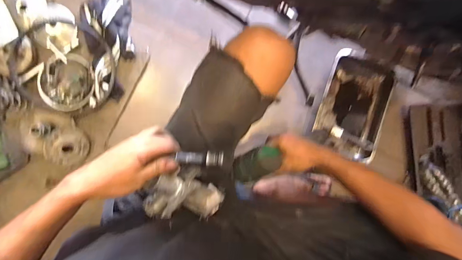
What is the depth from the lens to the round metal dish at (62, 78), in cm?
76.4
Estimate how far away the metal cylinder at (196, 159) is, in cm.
37.9
